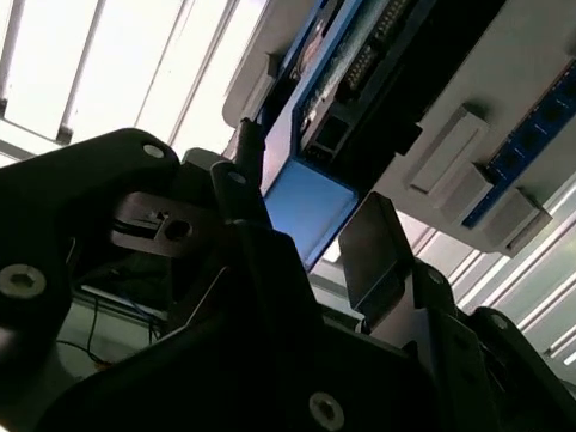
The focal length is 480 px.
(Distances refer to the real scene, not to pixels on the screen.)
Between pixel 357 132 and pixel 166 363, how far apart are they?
0.076 meters

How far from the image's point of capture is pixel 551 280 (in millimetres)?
346

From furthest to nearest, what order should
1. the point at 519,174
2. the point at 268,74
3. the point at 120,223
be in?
the point at 519,174, the point at 268,74, the point at 120,223

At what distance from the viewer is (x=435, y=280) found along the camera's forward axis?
123mm

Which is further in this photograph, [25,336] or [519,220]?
[519,220]

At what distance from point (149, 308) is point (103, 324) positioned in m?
0.249

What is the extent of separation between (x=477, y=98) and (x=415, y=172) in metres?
0.053

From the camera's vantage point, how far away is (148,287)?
1270 millimetres

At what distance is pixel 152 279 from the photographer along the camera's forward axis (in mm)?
1285

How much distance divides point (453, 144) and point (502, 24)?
0.066 meters

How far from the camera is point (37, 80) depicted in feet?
0.871

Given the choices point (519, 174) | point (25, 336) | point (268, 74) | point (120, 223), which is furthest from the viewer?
point (519, 174)

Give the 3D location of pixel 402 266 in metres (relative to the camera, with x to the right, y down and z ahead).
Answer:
(0.030, 0.013, 0.125)

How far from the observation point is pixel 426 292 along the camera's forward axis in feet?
0.381

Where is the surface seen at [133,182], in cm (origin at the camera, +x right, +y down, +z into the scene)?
(-3.2, -0.7, 9.8)

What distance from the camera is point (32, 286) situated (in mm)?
66

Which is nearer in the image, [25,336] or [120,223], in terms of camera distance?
[25,336]

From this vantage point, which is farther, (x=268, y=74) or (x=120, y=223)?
(x=268, y=74)

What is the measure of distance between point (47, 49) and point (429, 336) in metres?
0.256

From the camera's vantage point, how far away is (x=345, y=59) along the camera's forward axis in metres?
0.123

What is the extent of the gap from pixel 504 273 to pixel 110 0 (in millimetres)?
308

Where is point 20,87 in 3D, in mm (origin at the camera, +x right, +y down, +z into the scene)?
(-155, -74, 267)

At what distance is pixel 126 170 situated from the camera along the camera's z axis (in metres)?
0.097
